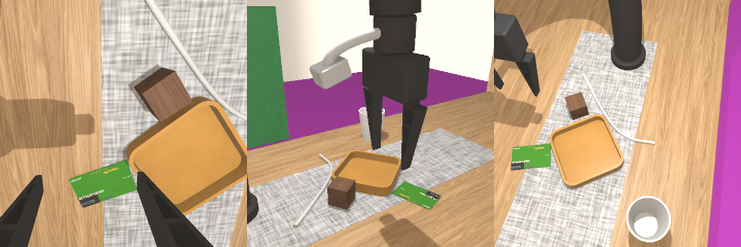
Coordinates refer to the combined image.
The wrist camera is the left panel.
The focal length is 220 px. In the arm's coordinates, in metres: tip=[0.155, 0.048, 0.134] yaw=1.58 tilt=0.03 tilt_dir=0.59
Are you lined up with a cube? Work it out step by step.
Cube: at (163, 93)
Going straight down, the gripper lands at: (87, 126)
Error right in the image ≈ 0.081 m
Error up in the image ≈ 0.048 m
Image right, in the arm's axes = (cos(yaw), sin(yaw)) = (cos(1.58), sin(1.58)) = (-0.009, 1.000)
Image up, in the arm's axes = (-sin(yaw), cos(yaw)) = (-1.000, -0.009)
Move = error right · image right + error up · image up = 0.081 · (-0.009, 1.000) + 0.048 · (-1.000, -0.009) = (-0.049, 0.081) m
Goal = tip + move = (0.155, 0.048) + (-0.049, 0.081) = (0.106, 0.129) m
Length of the move = √((-0.049)² + 0.081²) = 0.095 m
Lined up (within 0.02 m)? 0.095 ≥ 0.02, so no
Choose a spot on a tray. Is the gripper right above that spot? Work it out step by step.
Tray: at (192, 155)
Going straight down, the gripper lands at: (87, 126)
Error right in the image ≈ 0.144 m
Error up in the image ≈ -0.047 m
Image right, in the arm's axes = (cos(yaw), sin(yaw)) = (cos(1.58), sin(1.58)) = (-0.009, 1.000)
Image up, in the arm's axes = (-sin(yaw), cos(yaw)) = (-1.000, -0.009)
Move = error right · image right + error up · image up = 0.144 · (-0.009, 1.000) + (-0.047) · (-1.000, -0.009) = (0.046, 0.144) m
Goal = tip + move = (0.155, 0.048) + (0.046, 0.144) = (0.201, 0.192) m
Length of the move = √(0.046² + 0.144²) = 0.151 m
Lined up (within 0.02 m)? 0.151 ≥ 0.02, so no
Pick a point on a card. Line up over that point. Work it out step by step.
Card: at (103, 184)
Going straight down, the gripper lands at: (87, 126)
Error right in the image ≈ 0.021 m
Error up in the image ≈ -0.090 m
Image right, in the arm's axes = (cos(yaw), sin(yaw)) = (cos(1.58), sin(1.58)) = (-0.009, 1.000)
Image up, in the arm's axes = (-sin(yaw), cos(yaw)) = (-1.000, -0.009)
Move = error right · image right + error up · image up = 0.021 · (-0.009, 1.000) + (-0.090) · (-1.000, -0.009) = (0.090, 0.022) m
Goal = tip + move = (0.155, 0.048) + (0.090, 0.022) = (0.245, 0.070) m
Length of the move = √(0.090² + 0.022²) = 0.093 m
Lined up to begin with (within 0.02 m)? 0.093 ≥ 0.02, so no
